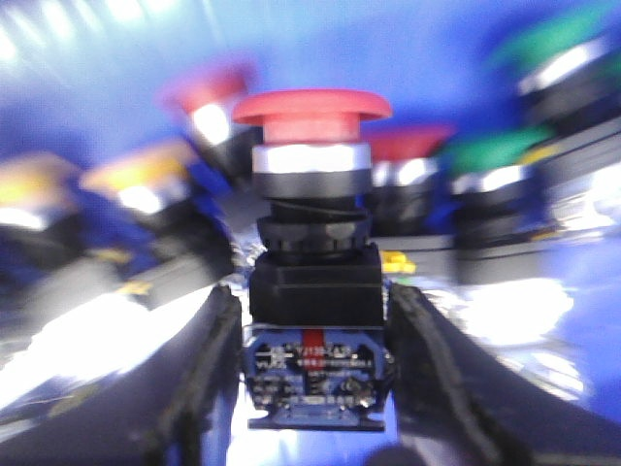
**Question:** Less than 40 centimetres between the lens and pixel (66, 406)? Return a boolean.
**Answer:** true

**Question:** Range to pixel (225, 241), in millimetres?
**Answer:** 193 millimetres

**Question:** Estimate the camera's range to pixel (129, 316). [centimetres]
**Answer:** 18.9 centimetres

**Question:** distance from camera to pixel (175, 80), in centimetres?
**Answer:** 20.8 centimetres

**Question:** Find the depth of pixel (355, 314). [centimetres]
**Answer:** 11.1 centimetres

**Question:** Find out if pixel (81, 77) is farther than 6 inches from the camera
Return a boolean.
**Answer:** true

